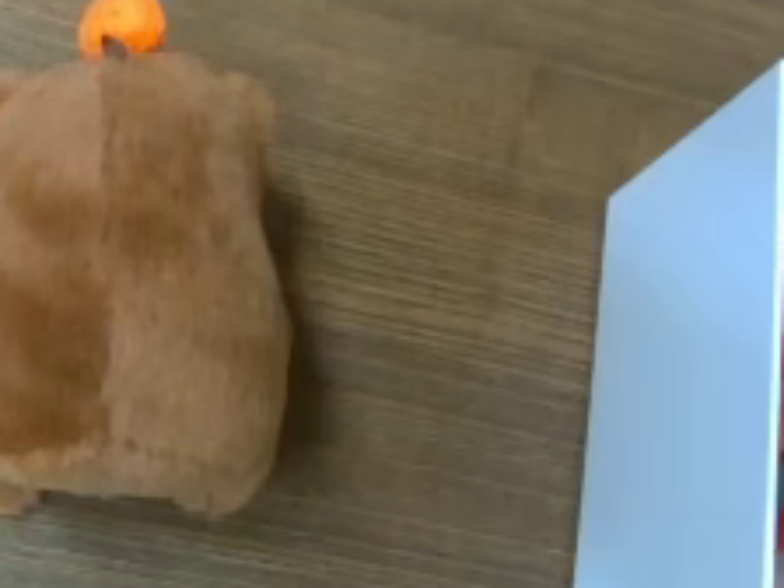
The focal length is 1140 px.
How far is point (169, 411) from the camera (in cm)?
22.4
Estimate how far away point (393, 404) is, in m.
0.315
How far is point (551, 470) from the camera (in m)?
0.319
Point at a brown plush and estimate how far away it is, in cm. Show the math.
Location: (103, 372)
Edges: (105, 61), (105, 491)
Apparent span = 491 - 61 = 430 px
Real span ≈ 9.1 cm
Distance from the camera = focal length · real span / apparent span = 1140 · 9.1 / 430 = 24.1 cm
